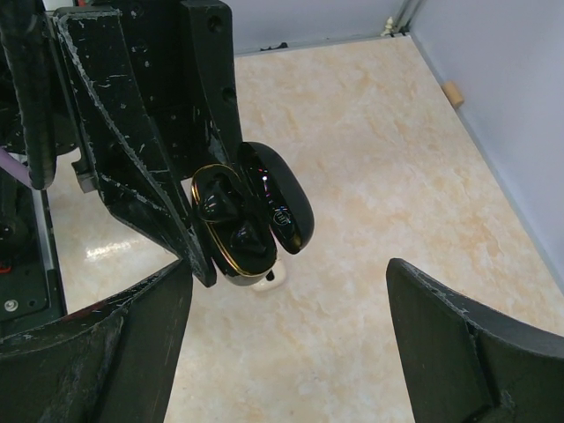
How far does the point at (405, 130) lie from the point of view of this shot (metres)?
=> 0.679 m
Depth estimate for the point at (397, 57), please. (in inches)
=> 29.6 in
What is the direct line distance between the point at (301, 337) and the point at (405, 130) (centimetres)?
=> 40.8 cm
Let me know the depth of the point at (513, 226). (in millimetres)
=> 635 mm
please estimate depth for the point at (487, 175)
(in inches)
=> 26.4 in
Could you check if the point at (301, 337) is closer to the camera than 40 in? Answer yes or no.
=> yes
